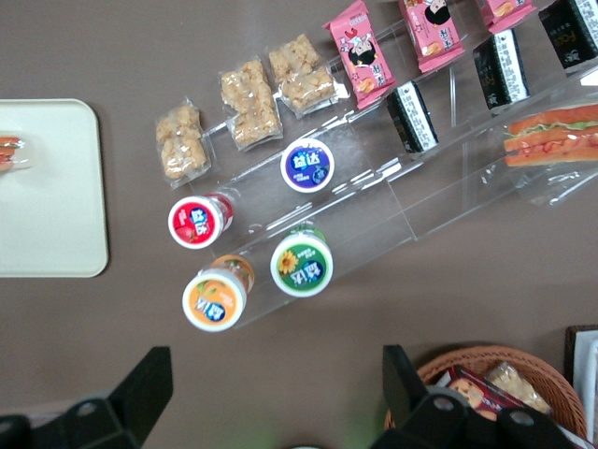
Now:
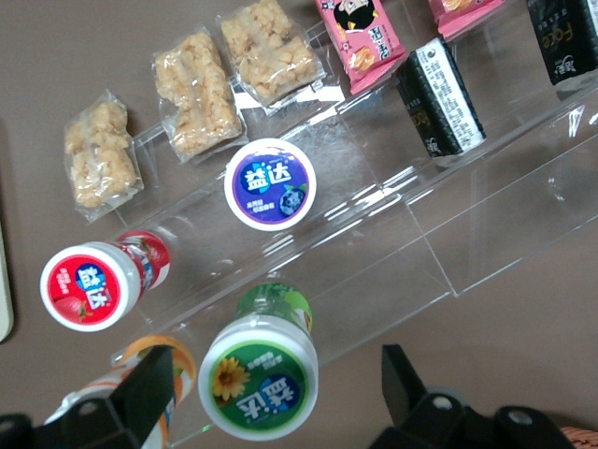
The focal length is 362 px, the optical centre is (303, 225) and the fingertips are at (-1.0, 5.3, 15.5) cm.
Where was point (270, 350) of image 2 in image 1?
[309, 247]
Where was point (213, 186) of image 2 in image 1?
[263, 166]
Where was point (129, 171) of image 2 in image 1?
[202, 154]
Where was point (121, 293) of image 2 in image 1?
[215, 226]
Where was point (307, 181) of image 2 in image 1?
[329, 164]
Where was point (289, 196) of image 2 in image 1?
[318, 172]
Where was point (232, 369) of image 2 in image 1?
[289, 256]
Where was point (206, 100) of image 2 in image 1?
[258, 108]
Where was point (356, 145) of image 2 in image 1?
[359, 143]
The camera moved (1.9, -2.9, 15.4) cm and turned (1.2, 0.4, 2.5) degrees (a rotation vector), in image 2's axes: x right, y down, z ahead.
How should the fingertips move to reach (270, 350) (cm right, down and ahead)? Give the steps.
In image 1: (309, 247)
Lens distortion: small
Corrected for the turn = (309, 247) rotated by (-1.2, -0.4, -2.5) degrees = (308, 254)
Shift in y = 254 − 350 = -96 px
Pixels from centre = 254 − 225 = 29 px
Depth = (focal length × move down − pixels from centre × move ahead) / shift = (362 × (-2.9) − 29 × 15.4) / (-96) = (-1049.8 − 446.6) / (-96) = -1496.4 / (-96) = 15.6 cm
Right of the camera = (x − centre x) × depth / focal length = (270 − 303) × 15.6 / 362 = -1.4 cm
Down from the camera = (y − centre y) × depth / focal length = (350 − 225) × 15.6 / 362 = 5.4 cm
From the fingertips = (right, down, depth) − fingertips = (-1.4, 5.4, 15.6) − (-1.0, 5.3, 15.5) = (-0.4, 0.1, 0.1) cm
Between the fingers? yes
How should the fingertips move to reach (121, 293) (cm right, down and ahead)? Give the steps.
In image 1: (215, 226)
Lens distortion: small
Corrected for the turn = (215, 226) rotated by (-1.2, -0.4, -2.5) degrees = (213, 237)
Shift in x = 213 − 121 = 92 px
Pixels from centre = 213 − 303 = -90 px
Depth = (focal length × move right − pixels from centre × move ahead) / shift = (362 × 1.9 − (-90) × 15.4) / 92 = (687.8 − (-1386)) / 92 = 2073.8 / 92 = 22.5 cm
Right of the camera = (x − centre x) × depth / focal length = (121 − 303) × 22.5 / 362 = -11.3 cm
Down from the camera = (y − centre y) × depth / focal length = (293 − 225) × 22.5 / 362 = 4.2 cm
From the fingertips = (right, down, depth) − fingertips = (-11.3, 4.2, 22.5) − (-1.0, 5.3, 15.5) = (-10.3, -1.1, 7.0) cm
Between the fingers? no
